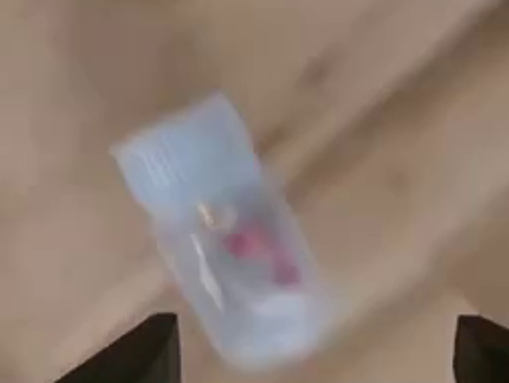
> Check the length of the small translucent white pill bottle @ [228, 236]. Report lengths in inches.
about 3 in
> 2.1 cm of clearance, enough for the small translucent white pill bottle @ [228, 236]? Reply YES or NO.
NO
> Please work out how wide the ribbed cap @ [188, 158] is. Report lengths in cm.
about 2 cm
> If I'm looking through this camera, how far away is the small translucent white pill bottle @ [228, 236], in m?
about 0.18 m
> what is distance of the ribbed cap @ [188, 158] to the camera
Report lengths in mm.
about 170 mm
